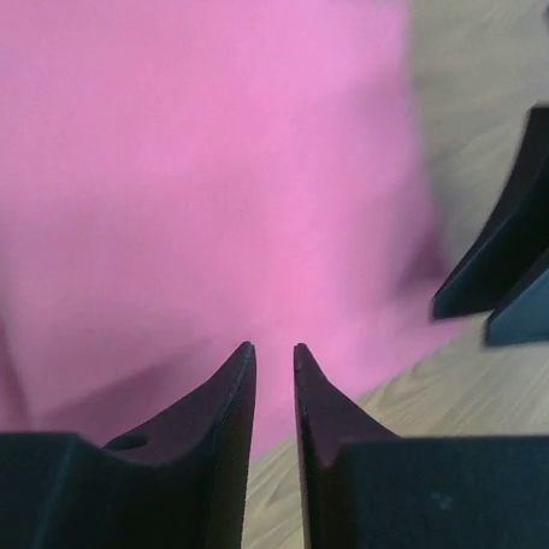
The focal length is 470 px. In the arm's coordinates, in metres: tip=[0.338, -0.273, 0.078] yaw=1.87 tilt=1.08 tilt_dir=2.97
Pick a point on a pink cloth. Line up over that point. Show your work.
Pink cloth: at (170, 181)
Going straight down, the gripper lands at: (175, 342)
Gap right in the image ≈ -0.007 m
Gap up in the image ≈ 0.067 m
Image right, in the arm's axes = (cos(yaw), sin(yaw)) = (cos(1.87), sin(1.87)) = (-0.295, 0.956)
Image up, in the arm's axes = (-sin(yaw), cos(yaw)) = (-0.956, -0.295)
Move = gap right * image right + gap up * image up = -0.007 * (-0.295, 0.956) + 0.067 * (-0.956, -0.295) = (-0.062, -0.026) m
Target = tip + move = (0.338, -0.273) + (-0.062, -0.026) = (0.276, -0.299) m
Distance to move = sqrt((-0.062)^2 + (-0.026)^2) = 0.067 m
Already lined up (within 0.02 m)? 0.067 >= 0.02, so no
